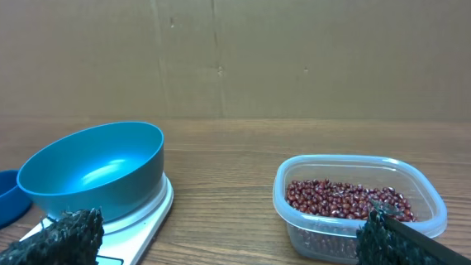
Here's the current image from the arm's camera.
Q: Hey, are your fingertips off to the right of the white scale at 131,230?
A) No
B) Yes
A: B) Yes
Q: Is the gripper located right or left of the bright blue bowl at 97,171 in the camera view?
A) left
B) right
A: B) right
Q: As seen in this image, should the gripper go up or down to move away from the white scale at 131,230?
A) down
B) up
A: B) up
Q: with the bright blue bowl at 97,171 as reference, is the white scale at 131,230 up or down in the image
A) up
B) down
A: B) down
Q: Will moving the gripper forward by 12 inches overshoot the white scale at 131,230 at the fingertips?
A) Yes
B) No
A: A) Yes
